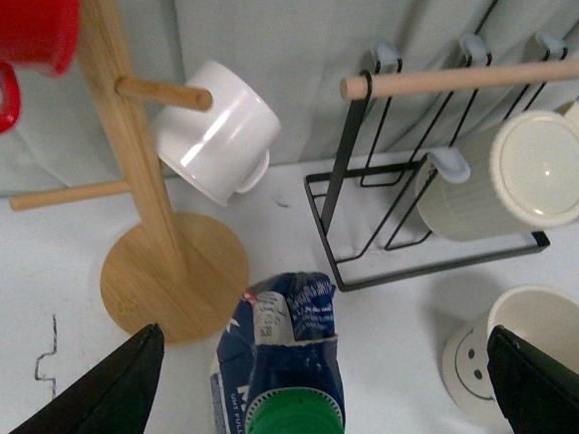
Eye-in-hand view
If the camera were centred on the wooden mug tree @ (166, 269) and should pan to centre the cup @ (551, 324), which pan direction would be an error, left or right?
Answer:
left
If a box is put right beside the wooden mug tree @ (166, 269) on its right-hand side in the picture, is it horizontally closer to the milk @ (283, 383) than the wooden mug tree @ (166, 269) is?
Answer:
yes
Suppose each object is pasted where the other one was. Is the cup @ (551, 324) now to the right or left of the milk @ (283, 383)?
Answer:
left
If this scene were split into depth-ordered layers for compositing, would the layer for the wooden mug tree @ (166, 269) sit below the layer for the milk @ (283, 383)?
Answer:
yes
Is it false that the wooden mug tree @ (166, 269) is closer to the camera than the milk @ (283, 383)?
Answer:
yes
